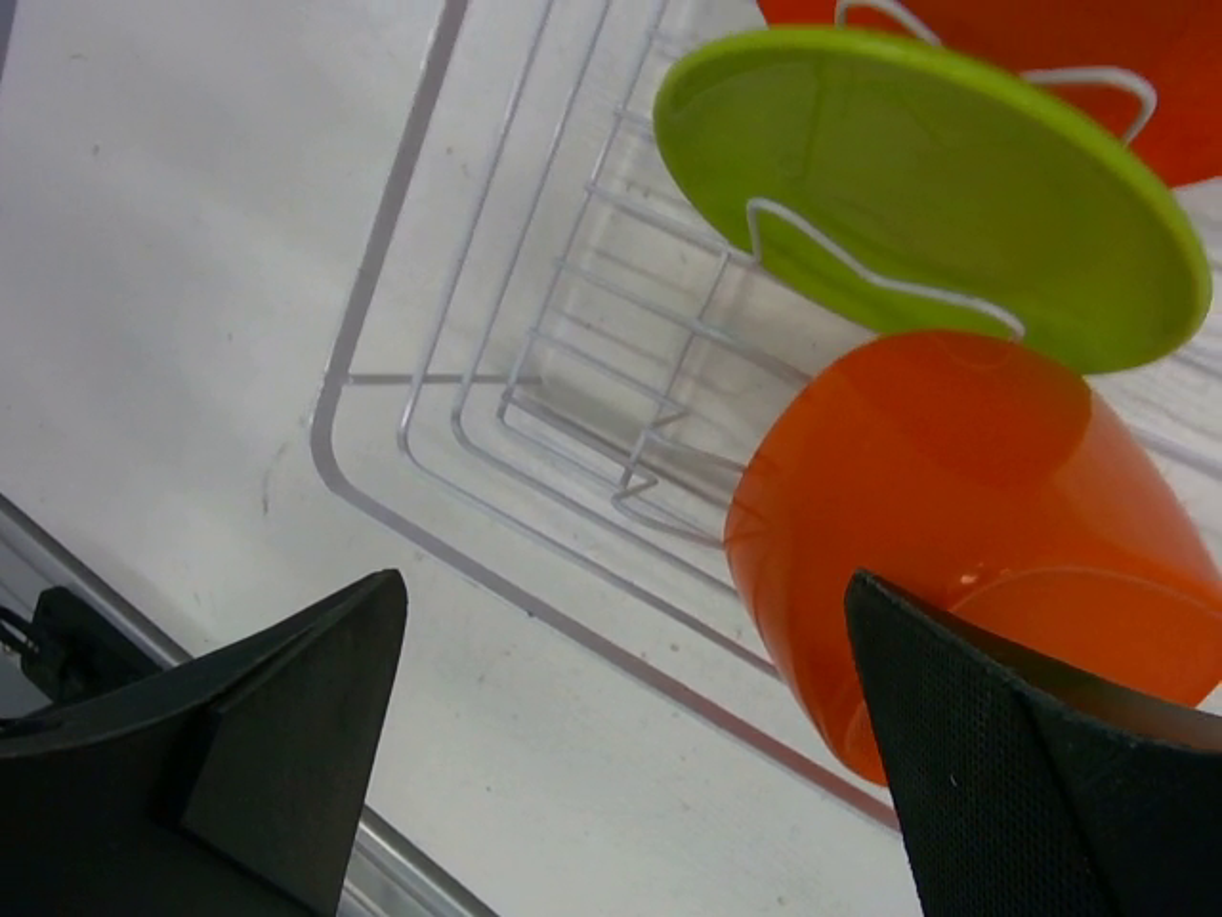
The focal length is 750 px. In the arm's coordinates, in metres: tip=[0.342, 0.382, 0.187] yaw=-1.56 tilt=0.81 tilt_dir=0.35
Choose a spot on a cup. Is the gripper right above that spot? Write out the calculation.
Cup: at (948, 463)
Spot straight below the gripper: (760, 467)
Gap right in the picture ≈ 0.062 m
Gap up in the picture ≈ 0.017 m
Picture right, in the arm's axes = (cos(yaw), sin(yaw)) = (cos(-1.56), sin(-1.56)) = (0.011, -1.000)
Picture up, in the arm's axes = (-sin(yaw), cos(yaw)) = (1.000, 0.011)
Move = gap right × picture right + gap up × picture up = 0.062 × (0.011, -1.000) + 0.017 × (1.000, 0.011) = (0.018, -0.062) m
Target = tip + move = (0.342, 0.382) + (0.018, -0.062) = (0.360, 0.320) m
Length of the move = √(0.018² + (-0.062)²) = 0.065 m
Lined up (within 0.02 m)? 0.065 ≥ 0.02, so no
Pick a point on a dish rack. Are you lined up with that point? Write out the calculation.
Dish rack: at (562, 371)
Spot straight below the gripper: (760, 467)
Gap right in the picture ≈ -0.088 m
Gap up in the picture ≈ 0.039 m
Picture right, in the arm's axes = (cos(yaw), sin(yaw)) = (cos(-1.56), sin(-1.56)) = (0.011, -1.000)
Picture up, in the arm's axes = (-sin(yaw), cos(yaw)) = (1.000, 0.011)
Move = gap right × picture right + gap up × picture up = -0.088 × (0.011, -1.000) + 0.039 × (1.000, 0.011) = (0.038, 0.088) m
Target = tip + move = (0.342, 0.382) + (0.038, 0.088) = (0.380, 0.470) m
Length of the move = √(0.038² + 0.088²) = 0.096 m
Lined up (within 0.02 m)? 0.096 ≥ 0.02, so no
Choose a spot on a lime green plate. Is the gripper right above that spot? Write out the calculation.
Lime green plate: at (948, 176)
Spot straight below the gripper: (760, 467)
Gap right in the picture ≈ 0.060 m
Gap up in the picture ≈ 0.082 m
Picture right, in the arm's axes = (cos(yaw), sin(yaw)) = (cos(-1.56), sin(-1.56)) = (0.011, -1.000)
Picture up, in the arm's axes = (-sin(yaw), cos(yaw)) = (1.000, 0.011)
Move = gap right × picture right + gap up × picture up = 0.060 × (0.011, -1.000) + 0.082 × (1.000, 0.011) = (0.083, -0.059) m
Target = tip + move = (0.342, 0.382) + (0.083, -0.059) = (0.425, 0.323) m
Length of the move = √(0.083² + (-0.059)²) = 0.102 m
Lined up (within 0.02 m)? 0.102 ≥ 0.02, so no
